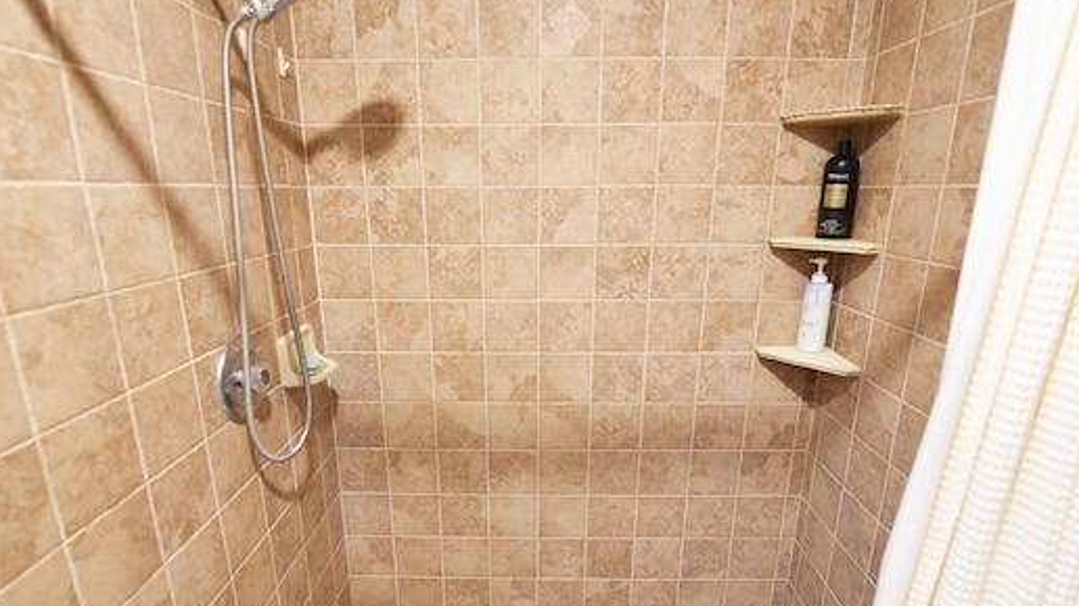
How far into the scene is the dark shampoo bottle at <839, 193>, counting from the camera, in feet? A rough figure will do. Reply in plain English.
The distance between the camera and the dark shampoo bottle at <839, 193> comes out to 4 feet.
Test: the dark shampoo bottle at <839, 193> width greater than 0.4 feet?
nope
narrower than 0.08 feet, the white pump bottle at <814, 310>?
nope
